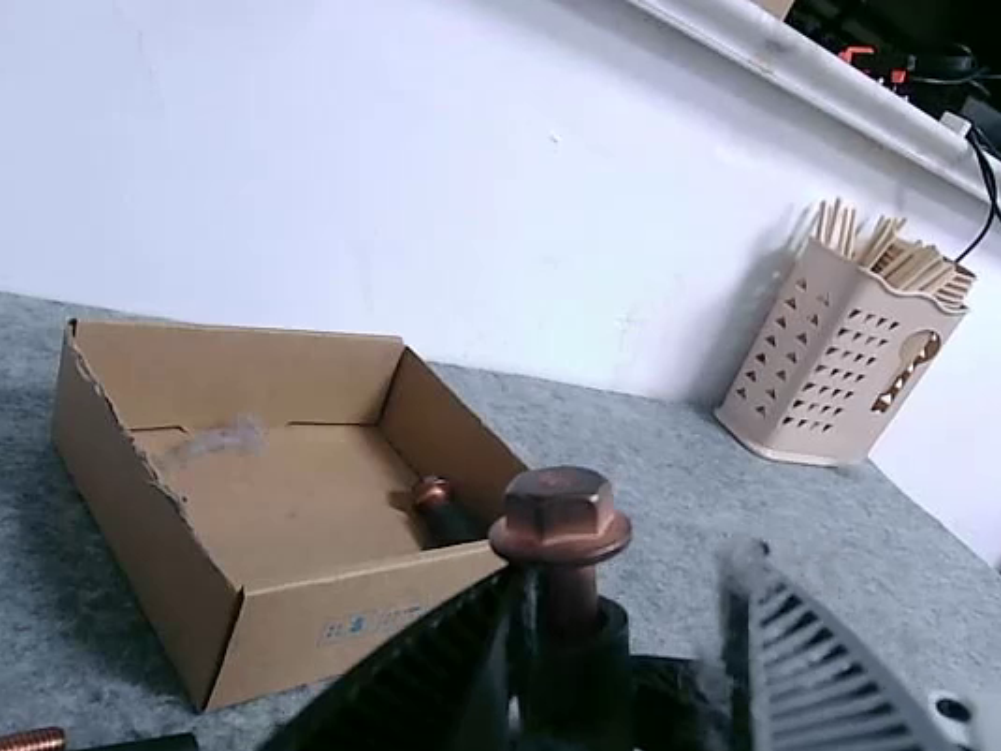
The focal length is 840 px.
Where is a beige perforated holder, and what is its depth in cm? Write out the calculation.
Location: (835, 368)
Endpoints: (789, 459), (883, 282)
Size in the image = sqrt((883 - 789)^2 + (459 - 282)^2) = 200 px
True size ≈ 15.5 cm
Distance = focal length * true size / size in the image = 840 * 15.5 / 200 = 65.1 cm
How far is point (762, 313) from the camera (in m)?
0.676
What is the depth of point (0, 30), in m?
0.350
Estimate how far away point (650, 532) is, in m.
0.476
